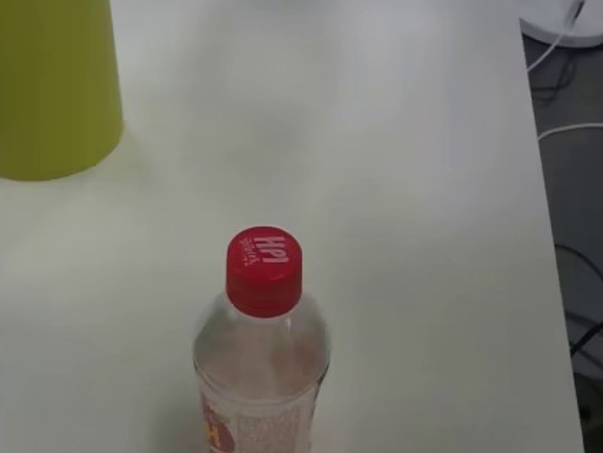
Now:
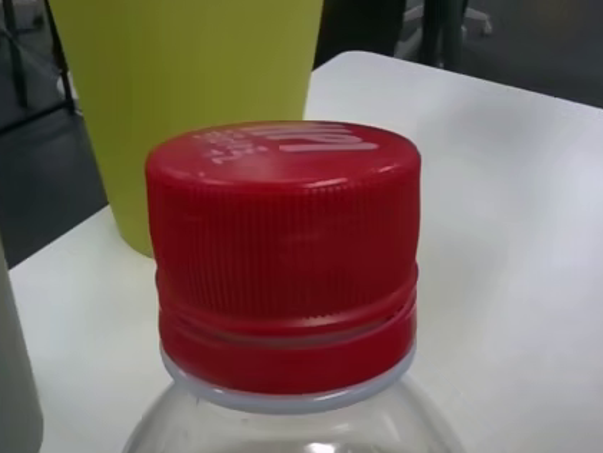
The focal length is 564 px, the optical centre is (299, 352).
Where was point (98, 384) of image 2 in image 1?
[17, 295]
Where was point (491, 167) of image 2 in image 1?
[289, 25]
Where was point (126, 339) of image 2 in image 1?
[24, 254]
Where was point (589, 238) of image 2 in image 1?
[377, 78]
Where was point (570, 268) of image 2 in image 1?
[365, 109]
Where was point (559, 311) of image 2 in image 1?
[361, 147]
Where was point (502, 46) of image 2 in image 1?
out of view
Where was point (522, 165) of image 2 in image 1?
[314, 18]
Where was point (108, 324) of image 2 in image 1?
[3, 246]
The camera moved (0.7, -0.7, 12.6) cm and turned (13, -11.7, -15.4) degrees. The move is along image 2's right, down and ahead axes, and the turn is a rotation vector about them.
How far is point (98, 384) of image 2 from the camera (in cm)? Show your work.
Match in image 1: (17, 295)
Lens distortion: small
Without the rotation = (17, 295) rotated by (-13, 11.7, 15.4) degrees = (157, 369)
Parallax in x = 157 - 98 = 59 px
Pixels from centre = 157 - 299 = -142 px
Depth = (focal length * move right - pixels from centre * move ahead) / parallax = (564 * 0.7 - (-142) * 12.6) / 59 = (394.8 - (-1789.2)) / 59 = 2184 / 59 = 37.0 cm
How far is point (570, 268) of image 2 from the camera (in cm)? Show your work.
Match in image 1: (365, 109)
Lens distortion: small
Without the rotation = (365, 109) rotated by (-13, 11.7, 15.4) degrees = (523, 280)
Parallax in x = 523 - 570 = -47 px
Pixels from centre = 523 - 299 = 224 px
Depth = (focal length * move right - pixels from centre * move ahead) / parallax = (564 * 0.7 - 224 * 12.6) / (-47) = (394.8 - 2822.4) / (-47) = -2427.6 / (-47) = 51.7 cm
